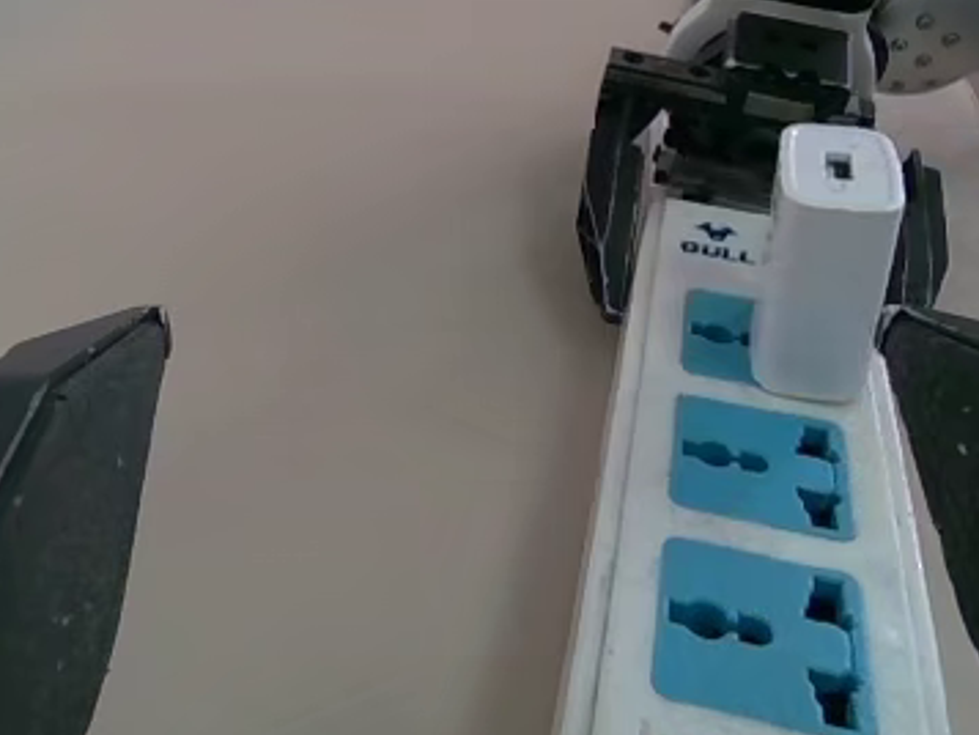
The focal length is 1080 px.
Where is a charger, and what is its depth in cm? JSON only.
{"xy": [826, 261], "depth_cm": 20.7}
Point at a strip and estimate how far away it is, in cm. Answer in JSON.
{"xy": [760, 643], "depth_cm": 17.6}
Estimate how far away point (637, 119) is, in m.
0.315
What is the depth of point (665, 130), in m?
0.339
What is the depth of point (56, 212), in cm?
34.7
